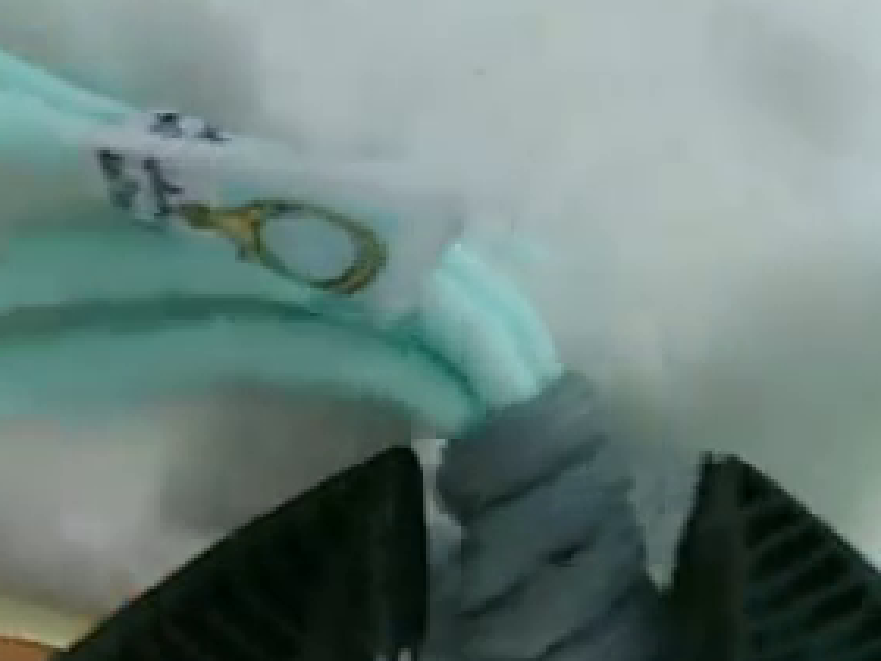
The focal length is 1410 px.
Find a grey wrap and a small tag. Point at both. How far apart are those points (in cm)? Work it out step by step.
Grey wrap: pixel (556, 606), depth ~ 12.6 cm
Small tag: pixel (340, 230), depth ~ 13.2 cm
Difference across the image ~ 3.9 cm
Depth difference = 13.2 - 12.6 = 0.6 cm
Distance = sqrt(difference across the image**2 + depth difference**2) = sqrt(3.9**2 + 0.6**2) = 3.9 cm
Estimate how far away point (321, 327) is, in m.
0.134
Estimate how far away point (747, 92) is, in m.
0.152
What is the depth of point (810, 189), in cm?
15.6
